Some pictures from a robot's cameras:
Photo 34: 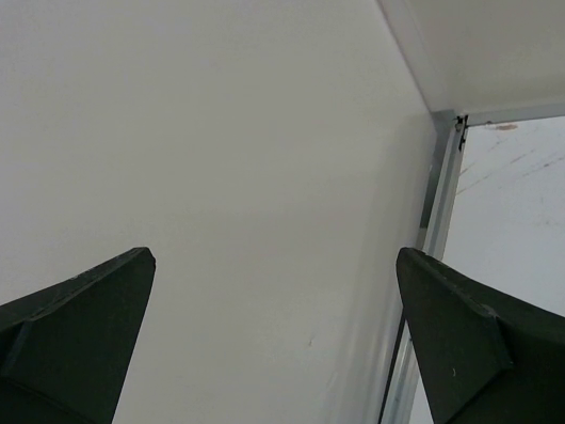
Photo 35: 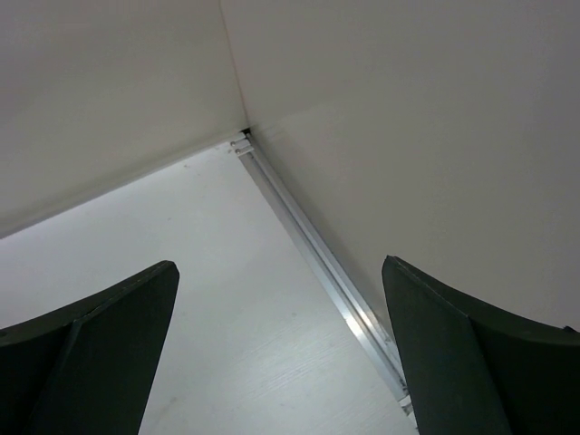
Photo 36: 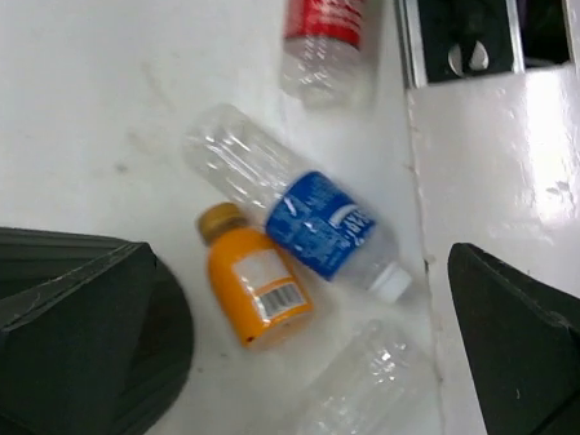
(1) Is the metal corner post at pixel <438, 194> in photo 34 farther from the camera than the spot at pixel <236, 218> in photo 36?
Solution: yes
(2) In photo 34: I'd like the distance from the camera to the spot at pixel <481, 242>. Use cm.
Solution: 57.5 cm
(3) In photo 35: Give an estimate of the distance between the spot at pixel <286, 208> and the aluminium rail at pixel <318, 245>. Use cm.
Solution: 10.5 cm
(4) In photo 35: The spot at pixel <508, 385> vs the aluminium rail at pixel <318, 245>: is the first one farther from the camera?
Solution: no
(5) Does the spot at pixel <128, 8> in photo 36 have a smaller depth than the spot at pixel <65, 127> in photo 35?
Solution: yes
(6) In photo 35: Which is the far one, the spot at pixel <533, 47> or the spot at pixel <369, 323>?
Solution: the spot at pixel <369, 323>
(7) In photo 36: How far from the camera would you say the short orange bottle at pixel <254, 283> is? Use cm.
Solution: 37.1 cm
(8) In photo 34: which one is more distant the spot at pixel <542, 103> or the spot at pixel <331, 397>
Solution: the spot at pixel <542, 103>
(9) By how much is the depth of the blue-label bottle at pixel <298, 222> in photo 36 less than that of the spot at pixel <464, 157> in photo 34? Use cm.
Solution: 29.9 cm
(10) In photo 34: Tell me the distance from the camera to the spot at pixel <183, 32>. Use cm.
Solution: 31.9 cm
